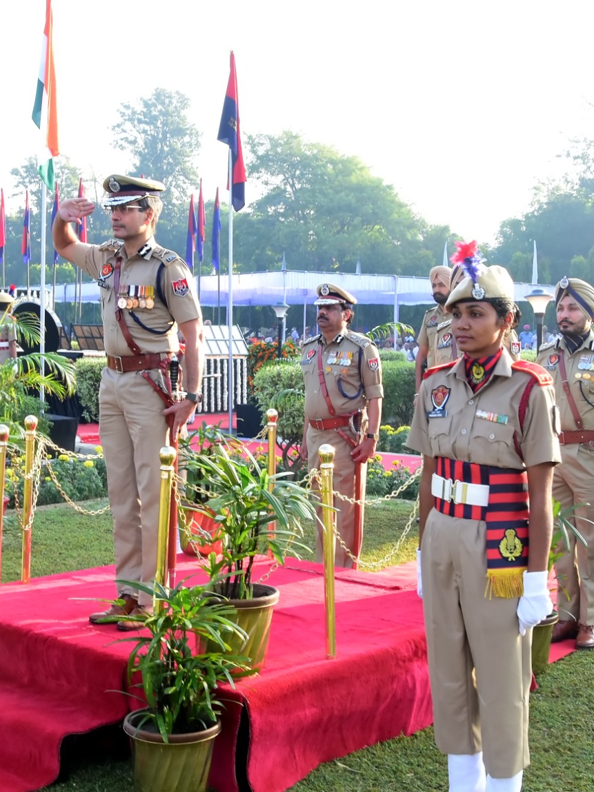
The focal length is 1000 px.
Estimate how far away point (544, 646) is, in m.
5.238
